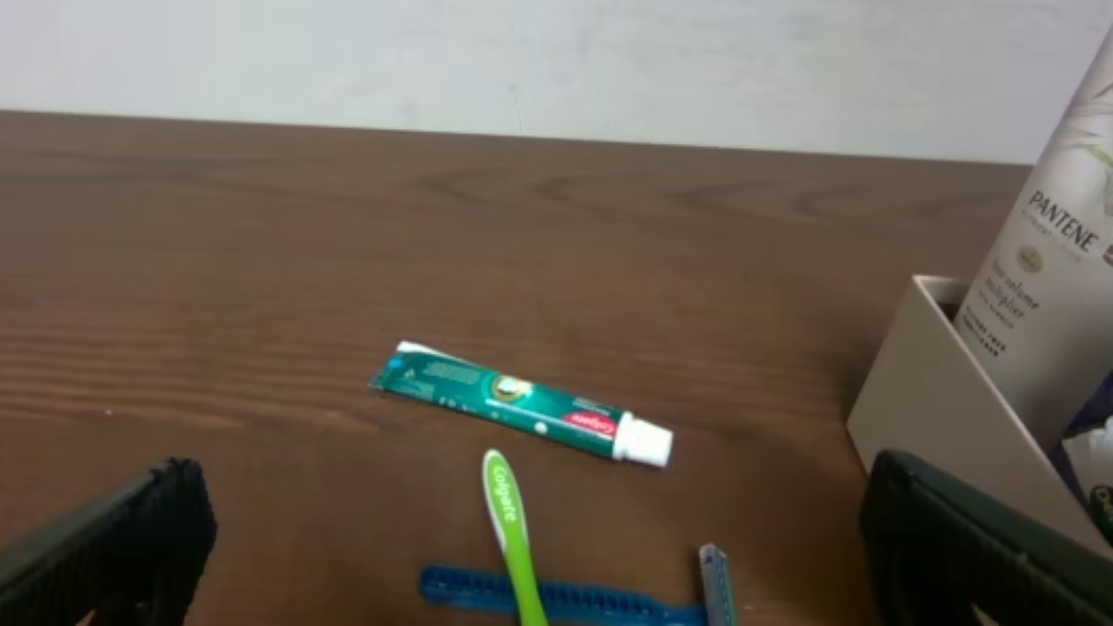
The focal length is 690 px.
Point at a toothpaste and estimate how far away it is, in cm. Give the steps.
Pixel: (422, 374)
Edge pixels: (388, 363), (669, 447)
Apparent span = √((669 − 388)² + (447 − 363)²) = 293 px
True span ≈ 14.0 cm
Depth = focal length × true span / apparent span = 690 × 14.0 / 293 = 33.0 cm
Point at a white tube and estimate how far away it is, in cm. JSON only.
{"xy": [1092, 251], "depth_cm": 22.1}
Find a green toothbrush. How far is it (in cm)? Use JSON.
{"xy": [499, 478], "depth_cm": 28.0}
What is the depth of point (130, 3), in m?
0.547
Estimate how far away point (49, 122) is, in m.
0.576
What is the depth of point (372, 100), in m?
0.596
